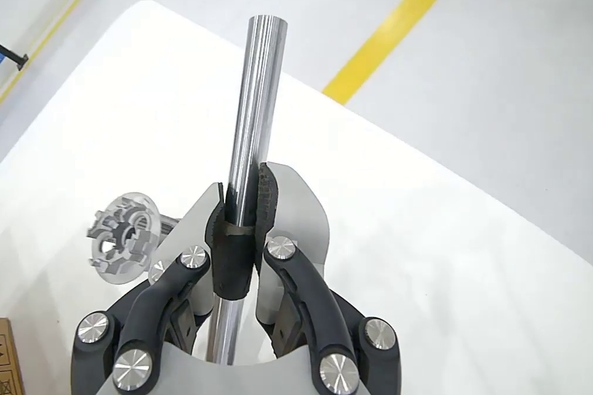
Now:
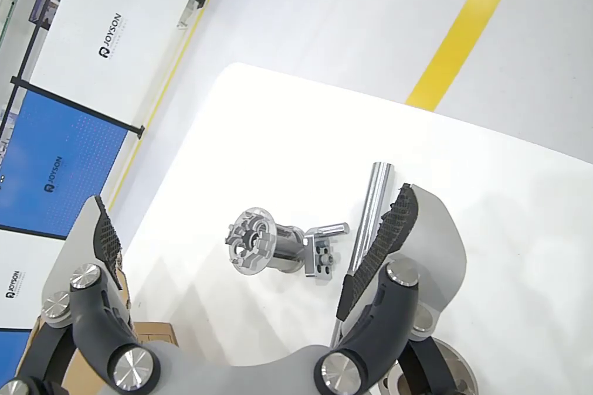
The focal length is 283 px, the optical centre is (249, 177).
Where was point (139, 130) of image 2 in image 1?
[21, 60]
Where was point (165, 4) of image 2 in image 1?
out of view
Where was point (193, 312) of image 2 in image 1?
[40, 309]
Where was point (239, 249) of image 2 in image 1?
[106, 245]
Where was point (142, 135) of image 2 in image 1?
[24, 66]
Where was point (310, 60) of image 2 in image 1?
[239, 32]
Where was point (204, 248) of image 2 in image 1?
[65, 229]
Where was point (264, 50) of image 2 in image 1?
[192, 6]
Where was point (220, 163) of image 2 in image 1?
[107, 121]
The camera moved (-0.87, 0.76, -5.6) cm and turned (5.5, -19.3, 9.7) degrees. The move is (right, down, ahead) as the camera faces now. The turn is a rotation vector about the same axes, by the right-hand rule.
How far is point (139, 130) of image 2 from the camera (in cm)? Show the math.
Match in image 1: (21, 60)
Lens distortion: too large to triangulate
Estimated depth ~ 279.3 cm
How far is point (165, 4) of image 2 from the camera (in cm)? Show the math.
Match in image 1: out of view, so can't triangulate
Estimated depth ~ 246.2 cm
